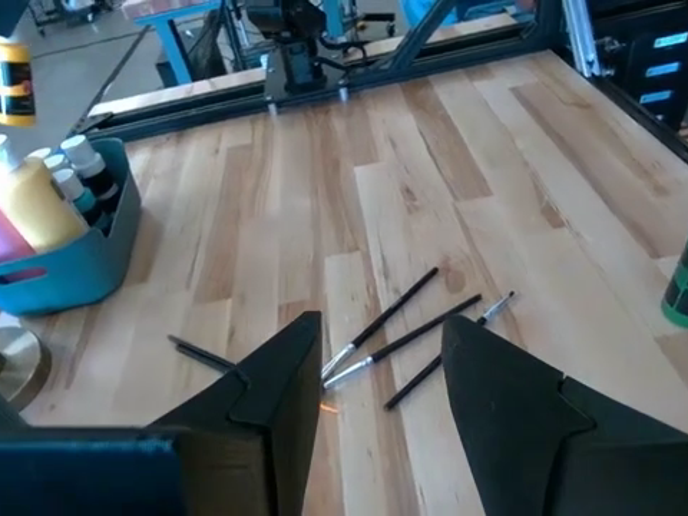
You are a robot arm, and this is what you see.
A straight line from the surface at (x=371, y=118) to the surface at (x=16, y=346) would be forty-seven centimetres long.
The surface at (x=274, y=109) is at a depth of sixty-eight centimetres.
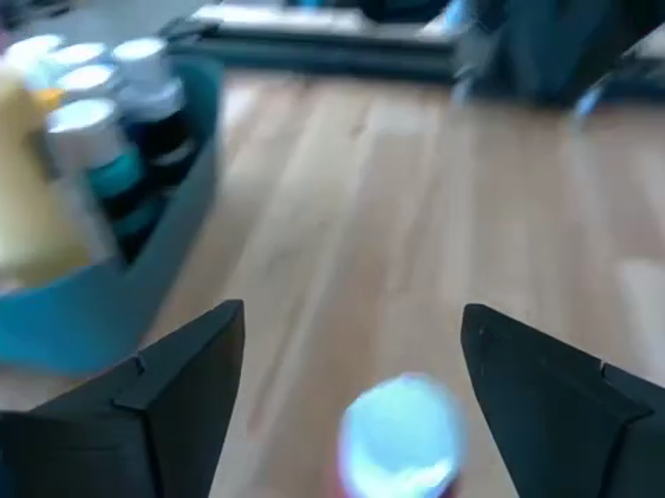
A straight line from the surface at (x=559, y=173) to the surface at (x=162, y=302) would be twenty-nine centimetres long.
The surface at (x=559, y=173) is at a depth of thirty-three centimetres.
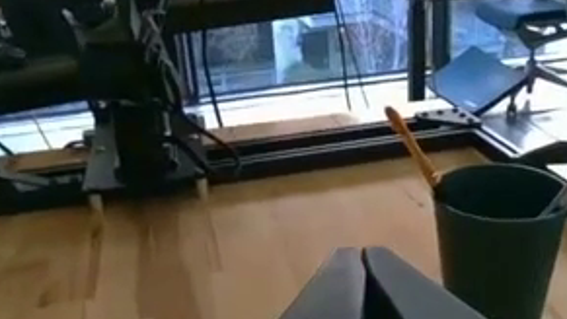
A straight line from the surface at (x=147, y=98) to the surface at (x=373, y=162) would be twenty-five centimetres long.
The surface at (x=441, y=92) is at a depth of three hundred forty-four centimetres.
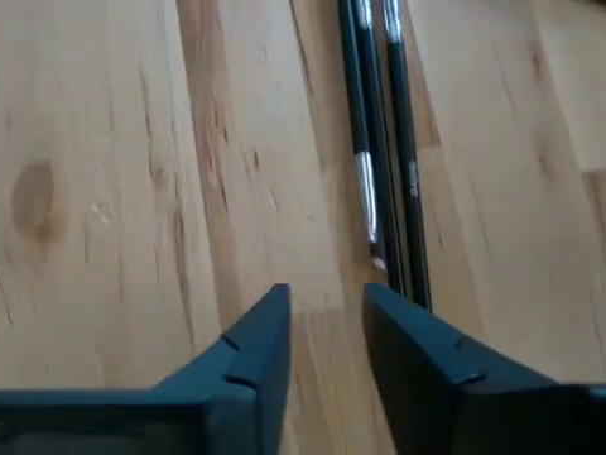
A straight line from the surface at (x=89, y=121) to the surface at (x=309, y=219) would be nine centimetres long.
The surface at (x=513, y=336) is at a depth of thirteen centimetres.
